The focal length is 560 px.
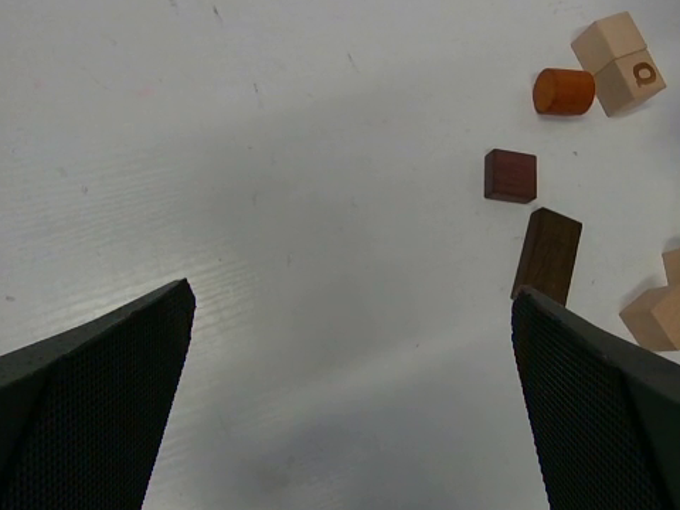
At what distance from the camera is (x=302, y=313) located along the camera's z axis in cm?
30.9

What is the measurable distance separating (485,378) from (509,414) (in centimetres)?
2.4

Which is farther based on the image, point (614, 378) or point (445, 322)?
point (445, 322)

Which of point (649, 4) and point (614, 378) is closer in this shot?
point (614, 378)

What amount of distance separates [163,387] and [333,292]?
0.18 metres

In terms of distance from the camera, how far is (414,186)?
0.34 meters

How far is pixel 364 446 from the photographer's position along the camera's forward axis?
301 mm

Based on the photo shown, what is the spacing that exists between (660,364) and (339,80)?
0.938ft

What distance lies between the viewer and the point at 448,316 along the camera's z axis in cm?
32.3

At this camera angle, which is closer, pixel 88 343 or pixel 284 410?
pixel 88 343

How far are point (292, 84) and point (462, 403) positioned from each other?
0.698ft

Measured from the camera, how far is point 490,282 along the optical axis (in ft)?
1.09

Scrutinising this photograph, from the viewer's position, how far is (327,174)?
0.33 m

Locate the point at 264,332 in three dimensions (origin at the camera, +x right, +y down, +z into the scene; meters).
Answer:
(-0.040, 0.041, 0.304)

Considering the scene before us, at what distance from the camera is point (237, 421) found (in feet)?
0.96

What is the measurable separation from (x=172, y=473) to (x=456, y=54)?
300 millimetres

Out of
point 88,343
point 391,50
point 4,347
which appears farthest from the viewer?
point 391,50

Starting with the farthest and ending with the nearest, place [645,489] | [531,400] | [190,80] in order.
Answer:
[190,80] > [531,400] > [645,489]

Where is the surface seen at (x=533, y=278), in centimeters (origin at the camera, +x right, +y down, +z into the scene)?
(11.5, 1.4, 32.5)

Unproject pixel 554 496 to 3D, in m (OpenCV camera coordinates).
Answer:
(0.044, 0.049, 0.113)

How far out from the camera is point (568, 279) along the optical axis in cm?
32.9

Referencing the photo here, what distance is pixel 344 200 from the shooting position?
326 millimetres

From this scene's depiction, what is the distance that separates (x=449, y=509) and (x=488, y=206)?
0.577ft
